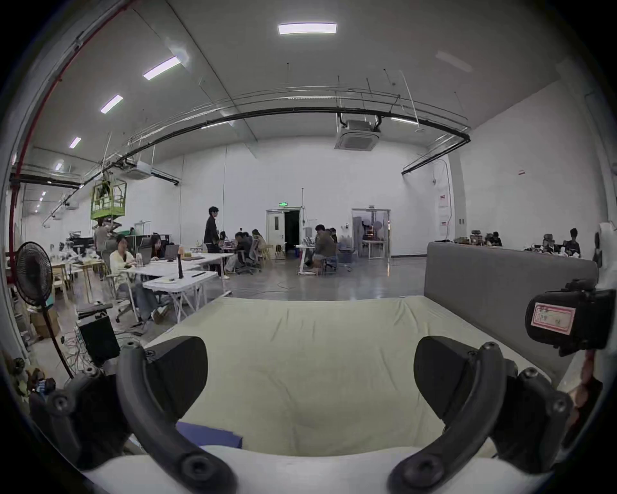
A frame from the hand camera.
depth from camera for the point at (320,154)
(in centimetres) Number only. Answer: 708.5
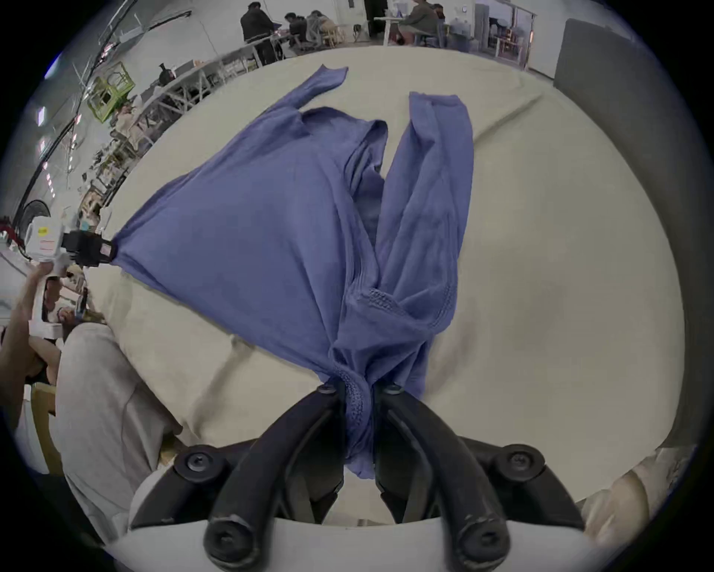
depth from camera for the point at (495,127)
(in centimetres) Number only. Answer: 20.2
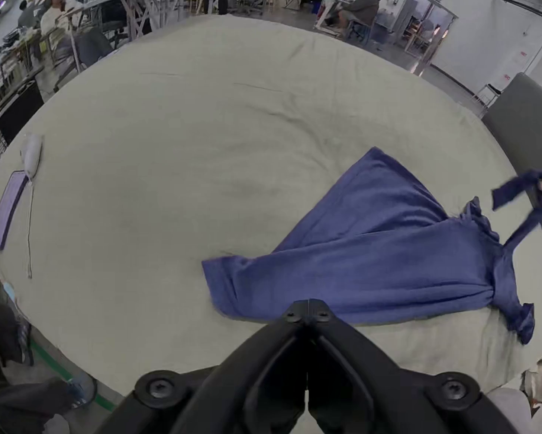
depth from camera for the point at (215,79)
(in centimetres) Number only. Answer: 41.5
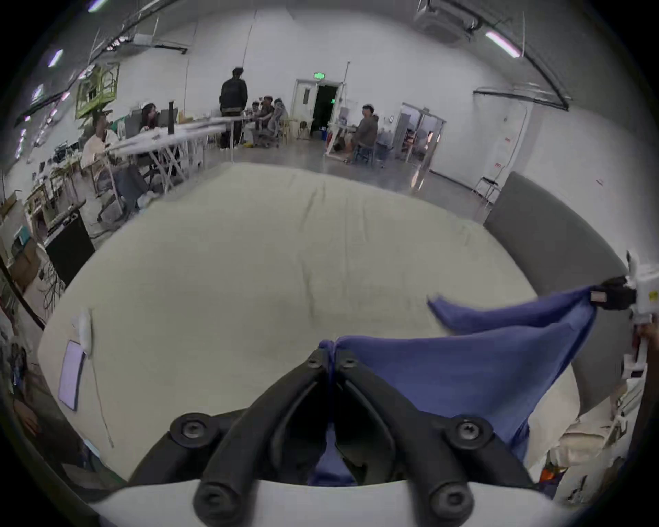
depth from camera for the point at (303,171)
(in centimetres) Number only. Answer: 111.0
